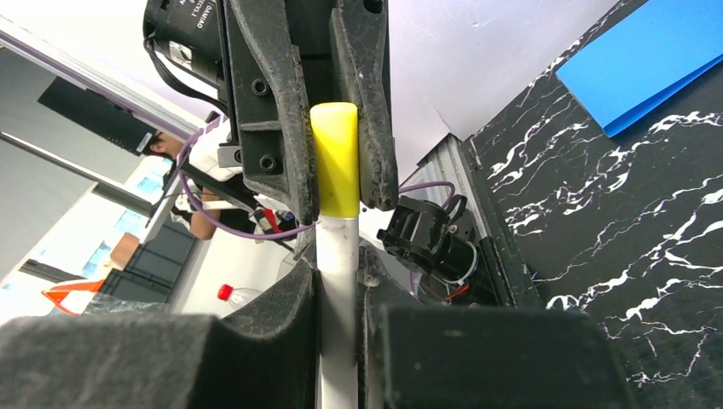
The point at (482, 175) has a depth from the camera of 61 cm.
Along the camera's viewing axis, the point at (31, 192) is 220 cm out.
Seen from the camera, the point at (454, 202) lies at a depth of 52 cm.
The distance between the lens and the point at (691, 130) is 37 cm.
